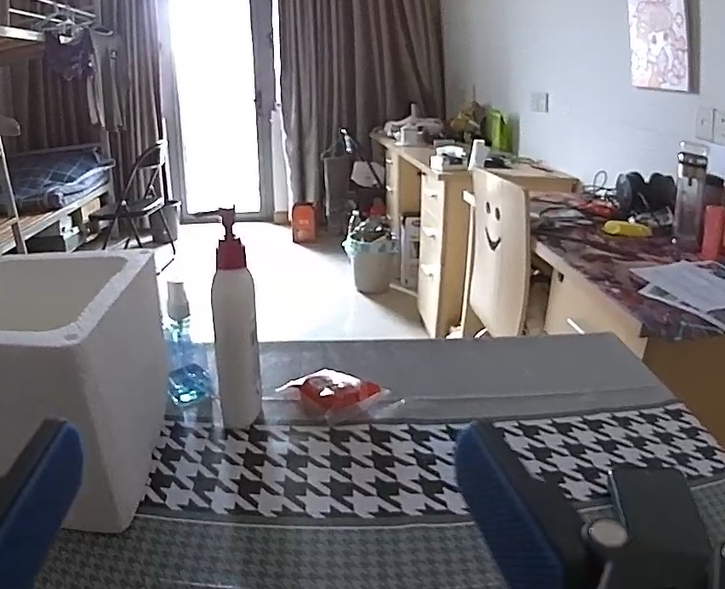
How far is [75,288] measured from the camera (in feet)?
1.272

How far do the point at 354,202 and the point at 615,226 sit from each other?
7.586 feet

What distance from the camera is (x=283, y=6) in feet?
10.616

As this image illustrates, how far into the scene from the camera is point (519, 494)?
8.9 centimetres

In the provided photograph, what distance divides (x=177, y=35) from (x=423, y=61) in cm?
181.1

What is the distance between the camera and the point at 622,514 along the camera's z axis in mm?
330

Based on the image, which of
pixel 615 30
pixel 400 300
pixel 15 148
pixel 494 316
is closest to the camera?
pixel 494 316

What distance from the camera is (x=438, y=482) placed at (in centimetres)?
38.7

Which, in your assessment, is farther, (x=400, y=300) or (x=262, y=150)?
(x=262, y=150)

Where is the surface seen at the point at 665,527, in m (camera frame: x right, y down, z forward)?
(0.232, 0.167, 0.311)

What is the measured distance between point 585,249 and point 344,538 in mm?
831

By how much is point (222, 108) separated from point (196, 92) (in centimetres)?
23.1

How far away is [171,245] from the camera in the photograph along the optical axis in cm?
321.2

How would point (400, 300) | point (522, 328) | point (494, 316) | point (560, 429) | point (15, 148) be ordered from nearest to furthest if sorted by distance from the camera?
point (560, 429), point (522, 328), point (494, 316), point (400, 300), point (15, 148)

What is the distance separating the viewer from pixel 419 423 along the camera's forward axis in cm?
46.0

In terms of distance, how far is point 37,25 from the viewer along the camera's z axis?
85.74 inches

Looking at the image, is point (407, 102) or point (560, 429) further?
point (407, 102)

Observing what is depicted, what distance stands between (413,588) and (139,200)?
10.368ft

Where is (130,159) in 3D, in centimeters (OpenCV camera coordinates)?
(-164.2, -98.1, 339.9)

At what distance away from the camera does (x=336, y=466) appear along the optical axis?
15.83 inches

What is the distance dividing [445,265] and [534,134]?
0.826 metres

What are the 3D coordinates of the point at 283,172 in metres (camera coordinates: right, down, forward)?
(-0.565, -0.898, 3.737)

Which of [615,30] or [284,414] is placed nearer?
[284,414]
